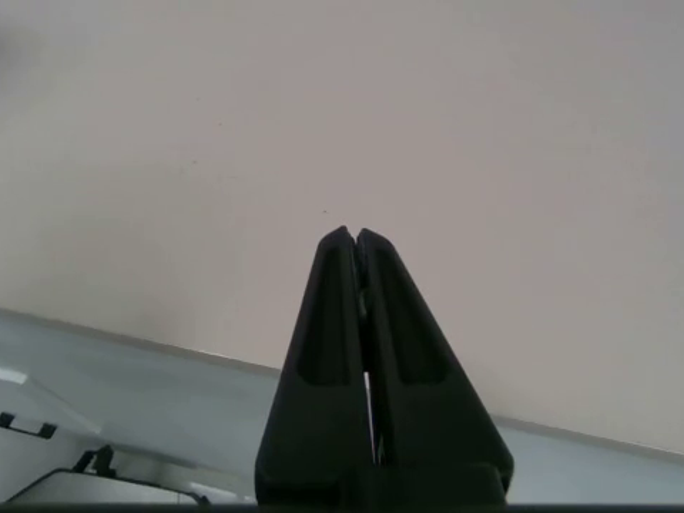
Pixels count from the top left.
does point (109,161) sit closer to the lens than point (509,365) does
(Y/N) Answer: N
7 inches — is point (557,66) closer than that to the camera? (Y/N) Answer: N
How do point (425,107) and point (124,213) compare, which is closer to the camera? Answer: Point (124,213)
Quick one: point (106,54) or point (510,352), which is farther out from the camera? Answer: Point (106,54)
